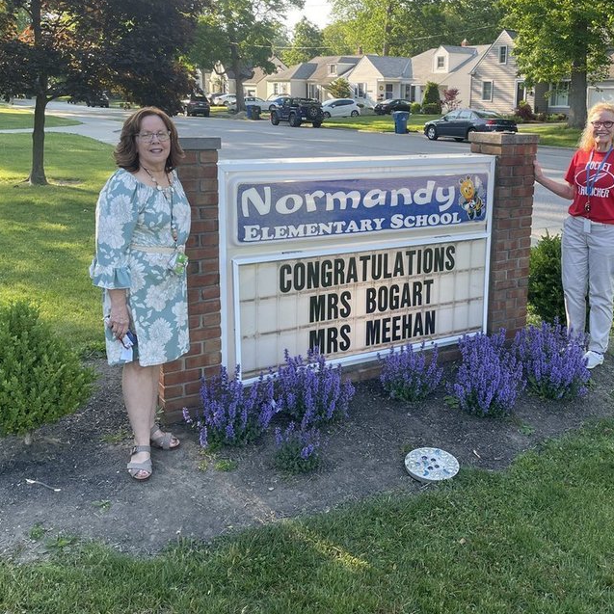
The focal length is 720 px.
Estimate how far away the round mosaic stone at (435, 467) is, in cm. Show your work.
Opposite edges: (404, 465), (459, 465)
True span ≈ 28.5 cm
Span in pixels = 459 − 404 = 55 px
Depth = focal length × true span / span in pixels = 720 × 28.5 / 55 = 373.1 cm
